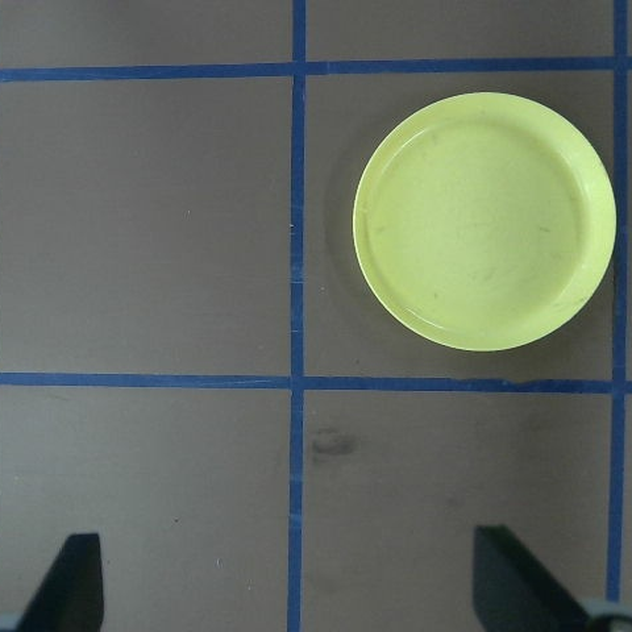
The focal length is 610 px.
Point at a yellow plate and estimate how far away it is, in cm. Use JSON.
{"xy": [485, 203], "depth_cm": 45.2}
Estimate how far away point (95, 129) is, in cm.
47.2
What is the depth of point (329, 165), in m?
0.46
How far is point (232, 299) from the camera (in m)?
0.47
